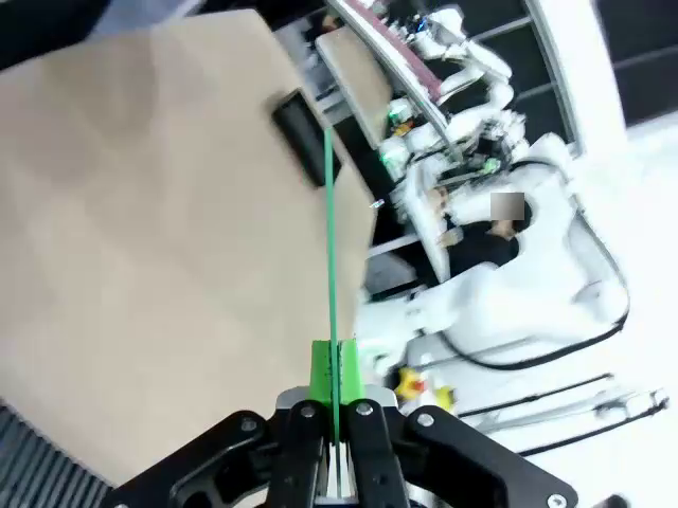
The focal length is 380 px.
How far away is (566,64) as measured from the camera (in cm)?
321.6

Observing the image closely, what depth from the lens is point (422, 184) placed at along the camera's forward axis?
235.7 centimetres

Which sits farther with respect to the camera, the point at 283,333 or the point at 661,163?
the point at 661,163

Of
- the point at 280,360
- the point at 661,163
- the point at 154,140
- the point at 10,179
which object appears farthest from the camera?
the point at 661,163

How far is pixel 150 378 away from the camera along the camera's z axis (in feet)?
0.97

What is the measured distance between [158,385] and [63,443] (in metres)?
0.11

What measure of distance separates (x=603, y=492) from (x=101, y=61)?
2.70 meters

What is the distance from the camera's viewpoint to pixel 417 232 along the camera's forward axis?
6.776 feet

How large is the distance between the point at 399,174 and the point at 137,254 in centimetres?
176.5

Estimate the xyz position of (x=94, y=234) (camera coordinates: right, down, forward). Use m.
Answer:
(-0.212, -0.022, 0.287)

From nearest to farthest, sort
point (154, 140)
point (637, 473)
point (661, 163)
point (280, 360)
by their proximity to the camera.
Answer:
point (154, 140) < point (280, 360) < point (637, 473) < point (661, 163)

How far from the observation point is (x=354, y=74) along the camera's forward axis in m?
1.83

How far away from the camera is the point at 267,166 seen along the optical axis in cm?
58.4

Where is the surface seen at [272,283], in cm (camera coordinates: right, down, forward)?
(-8.8, 3.1, 50.6)

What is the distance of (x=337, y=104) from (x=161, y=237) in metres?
1.59

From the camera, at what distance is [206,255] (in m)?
0.41

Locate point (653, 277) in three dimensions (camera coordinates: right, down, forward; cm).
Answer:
(245.1, 14.1, 227.9)

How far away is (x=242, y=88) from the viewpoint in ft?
1.91

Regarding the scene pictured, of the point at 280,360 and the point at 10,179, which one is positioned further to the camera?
the point at 280,360

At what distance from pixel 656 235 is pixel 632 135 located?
5.648 feet

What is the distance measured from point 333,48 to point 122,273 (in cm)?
170.3

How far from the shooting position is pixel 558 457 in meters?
1.84

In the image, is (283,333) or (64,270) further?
(283,333)
